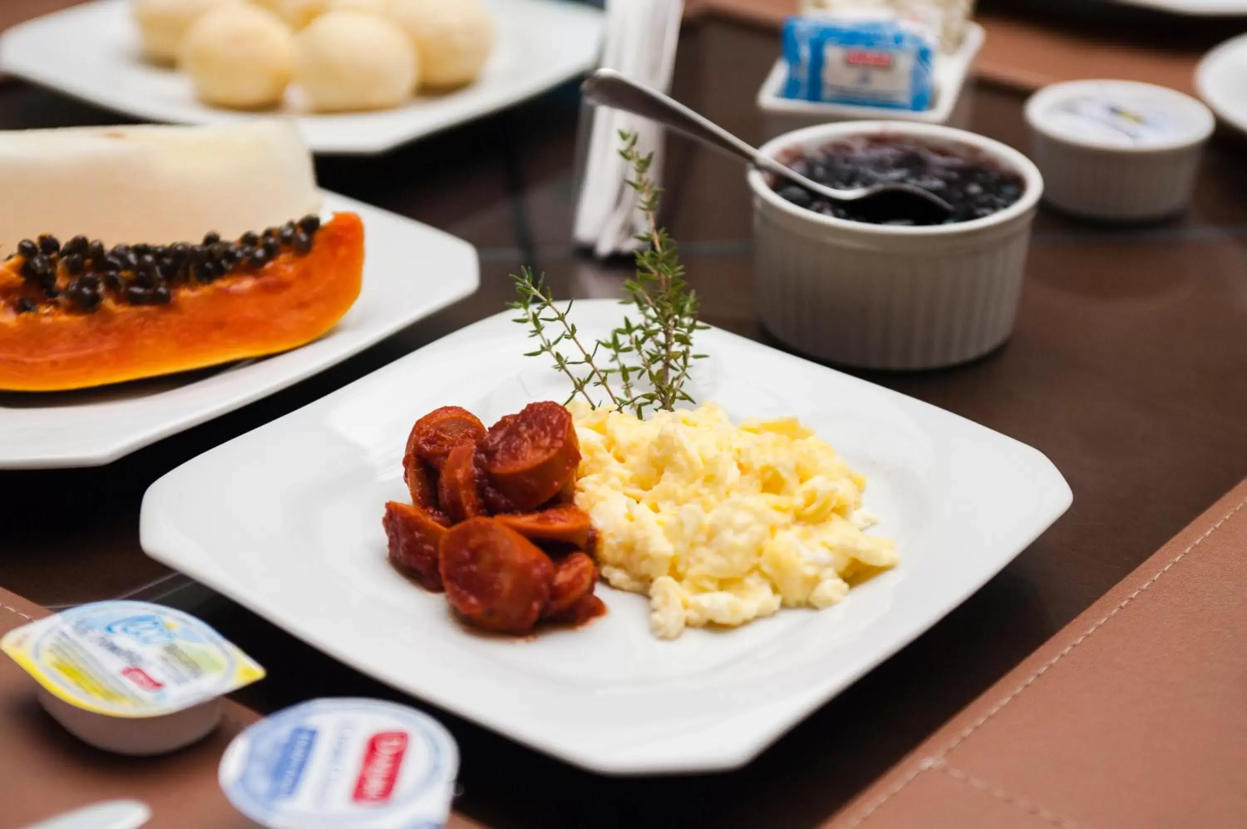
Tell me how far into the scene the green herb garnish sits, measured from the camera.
0.635 m from the camera.
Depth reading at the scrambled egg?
It's 0.526 m away.
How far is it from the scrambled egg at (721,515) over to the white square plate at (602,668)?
It's about 0.051 m.
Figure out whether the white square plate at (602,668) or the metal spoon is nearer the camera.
The white square plate, by the look of it.
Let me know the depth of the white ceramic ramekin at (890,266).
0.649 m from the camera.
